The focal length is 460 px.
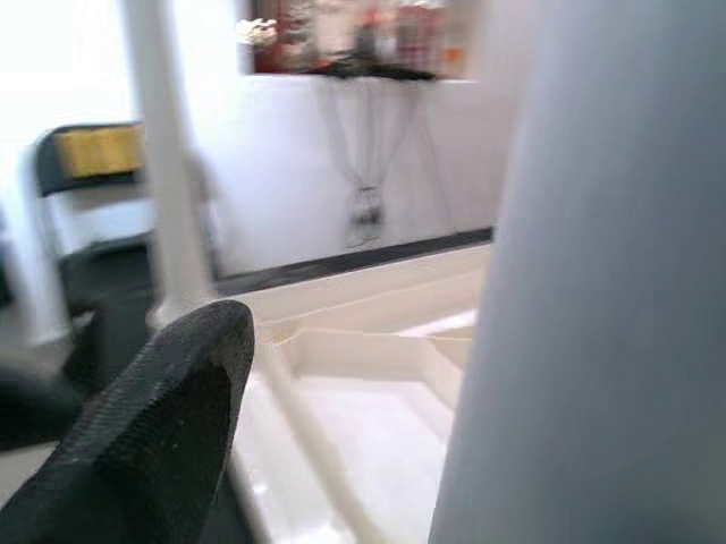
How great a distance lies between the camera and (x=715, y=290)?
0.06 m

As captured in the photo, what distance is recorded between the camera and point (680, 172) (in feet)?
0.21

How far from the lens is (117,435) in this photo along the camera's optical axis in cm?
5.9

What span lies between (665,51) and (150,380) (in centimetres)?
8.7

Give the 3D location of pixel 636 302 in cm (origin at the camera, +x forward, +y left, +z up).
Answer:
(6.6, -4.0, -0.5)

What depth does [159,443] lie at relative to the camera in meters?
0.06

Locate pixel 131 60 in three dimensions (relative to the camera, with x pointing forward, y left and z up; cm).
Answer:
(29.8, 15.1, 13.4)

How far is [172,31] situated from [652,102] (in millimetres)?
332

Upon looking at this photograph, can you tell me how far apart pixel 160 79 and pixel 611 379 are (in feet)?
1.10

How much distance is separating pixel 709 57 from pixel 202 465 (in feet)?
0.31

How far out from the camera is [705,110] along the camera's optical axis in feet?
0.20

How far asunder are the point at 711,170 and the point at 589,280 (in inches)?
0.87

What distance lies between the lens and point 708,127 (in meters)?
0.06

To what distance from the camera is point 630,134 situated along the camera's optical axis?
0.07 metres

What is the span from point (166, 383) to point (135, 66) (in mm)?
302

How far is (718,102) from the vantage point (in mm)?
61

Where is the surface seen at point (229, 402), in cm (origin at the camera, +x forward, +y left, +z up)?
(8.4, 2.4, -2.5)

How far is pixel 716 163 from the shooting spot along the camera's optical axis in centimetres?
6.2
